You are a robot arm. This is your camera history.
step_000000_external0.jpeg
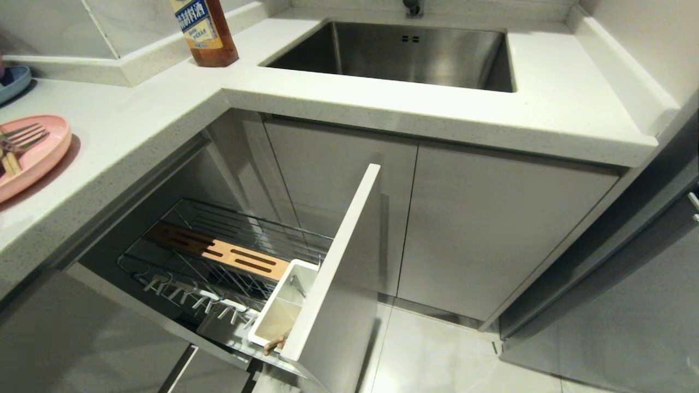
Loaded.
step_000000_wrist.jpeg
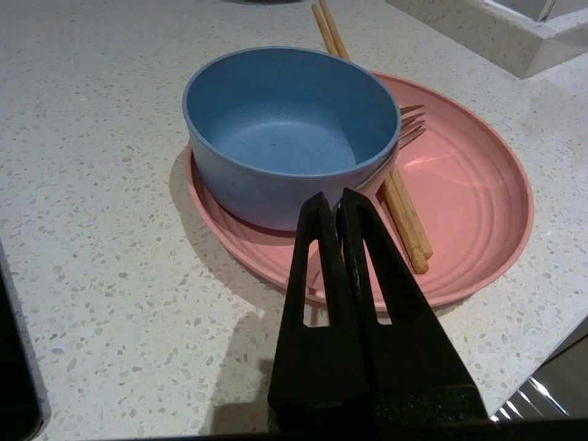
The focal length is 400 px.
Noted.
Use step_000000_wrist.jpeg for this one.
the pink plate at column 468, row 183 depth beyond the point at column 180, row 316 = 5.6 cm.
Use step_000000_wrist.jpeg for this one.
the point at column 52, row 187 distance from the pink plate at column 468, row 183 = 24.9 cm.
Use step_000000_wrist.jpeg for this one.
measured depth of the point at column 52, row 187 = 23.8 cm.
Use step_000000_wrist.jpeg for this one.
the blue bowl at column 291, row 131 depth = 24.0 cm.
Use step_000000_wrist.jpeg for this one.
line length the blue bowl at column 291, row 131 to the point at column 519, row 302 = 15.8 cm.
